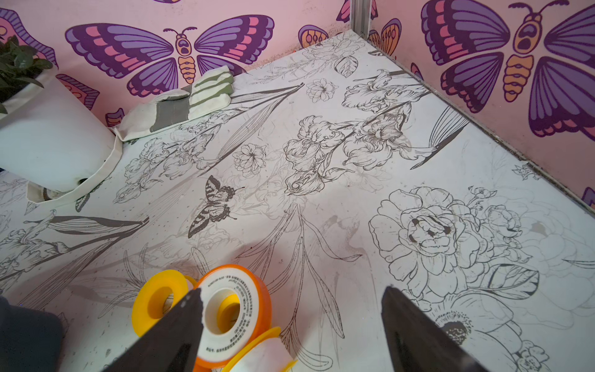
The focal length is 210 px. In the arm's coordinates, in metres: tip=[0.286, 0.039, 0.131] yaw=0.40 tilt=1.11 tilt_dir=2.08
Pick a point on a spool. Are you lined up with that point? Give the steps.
Spool: pixel (168, 283)
Spot straight below the gripper: (321, 325)
Error right in the image ~ -0.155 m
Error up in the image ~ 0.033 m
Image right, in the arm's axes = (cos(yaw), sin(yaw)) = (cos(0.40), sin(0.40)) = (0.921, 0.389)
Image up, in the arm's axes = (-sin(yaw), cos(yaw)) = (-0.389, 0.921)
Move = error right * image right + error up * image up = -0.155 * (0.921, 0.389) + 0.033 * (-0.389, 0.921) = (-0.156, -0.030) m
Goal = tip + move = (0.286, 0.039) + (-0.156, -0.030) = (0.130, 0.009) m
Length of the move = sqrt((-0.156)**2 + (-0.030)**2) = 0.159 m
Lined up (within 0.02 m)? 0.159 >= 0.02, so no
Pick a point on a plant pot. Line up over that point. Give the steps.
Plant pot: pixel (56, 143)
Spot straight below the gripper: (321, 325)
Error right in the image ~ -0.371 m
Error up in the image ~ 0.210 m
Image right, in the arm's axes = (cos(yaw), sin(yaw)) = (cos(0.40), sin(0.40)) = (0.921, 0.389)
Image up, in the arm's axes = (-sin(yaw), cos(yaw)) = (-0.389, 0.921)
Move = error right * image right + error up * image up = -0.371 * (0.921, 0.389) + 0.210 * (-0.389, 0.921) = (-0.423, 0.049) m
Goal = tip + move = (0.286, 0.039) + (-0.423, 0.049) = (-0.137, 0.088) m
Length of the move = sqrt((-0.423)**2 + 0.049**2) = 0.426 m
Lined up before moving (within 0.02 m)? 0.426 >= 0.02, so no
